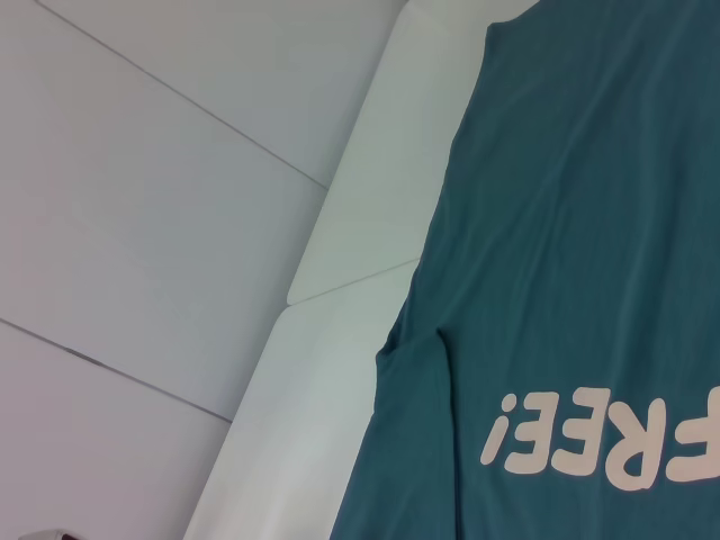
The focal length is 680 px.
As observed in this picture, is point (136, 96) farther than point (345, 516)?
Yes

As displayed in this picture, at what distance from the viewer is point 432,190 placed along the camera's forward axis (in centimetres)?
73.6

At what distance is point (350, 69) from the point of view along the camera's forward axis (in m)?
1.127

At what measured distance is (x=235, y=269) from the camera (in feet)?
3.171

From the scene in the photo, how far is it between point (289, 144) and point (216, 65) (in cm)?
15.2

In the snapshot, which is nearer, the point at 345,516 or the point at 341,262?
the point at 345,516

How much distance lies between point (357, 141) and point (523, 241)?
0.558 meters

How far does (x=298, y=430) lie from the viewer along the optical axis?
726 mm

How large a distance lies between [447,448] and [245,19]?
795mm

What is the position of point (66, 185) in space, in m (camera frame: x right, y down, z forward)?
(-0.378, -0.111, 0.868)

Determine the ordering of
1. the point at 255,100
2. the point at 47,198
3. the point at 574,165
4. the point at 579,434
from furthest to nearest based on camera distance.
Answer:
the point at 255,100 → the point at 47,198 → the point at 574,165 → the point at 579,434

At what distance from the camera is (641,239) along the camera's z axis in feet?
1.425

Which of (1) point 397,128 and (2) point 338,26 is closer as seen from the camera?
(1) point 397,128

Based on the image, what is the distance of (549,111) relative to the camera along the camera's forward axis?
607 millimetres

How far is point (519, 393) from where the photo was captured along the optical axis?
46.0 cm

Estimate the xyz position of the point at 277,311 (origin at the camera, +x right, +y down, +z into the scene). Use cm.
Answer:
(-13.0, 5.5, 99.0)

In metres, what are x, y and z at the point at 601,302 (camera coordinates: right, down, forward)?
(0.150, 0.019, 0.439)

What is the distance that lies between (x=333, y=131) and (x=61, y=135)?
0.399 m

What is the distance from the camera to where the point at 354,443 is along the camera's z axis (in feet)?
2.012

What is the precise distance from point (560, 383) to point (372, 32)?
34.83 inches

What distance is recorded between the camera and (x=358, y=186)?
946mm

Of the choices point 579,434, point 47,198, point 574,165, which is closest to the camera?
point 579,434

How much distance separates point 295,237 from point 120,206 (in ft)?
0.817
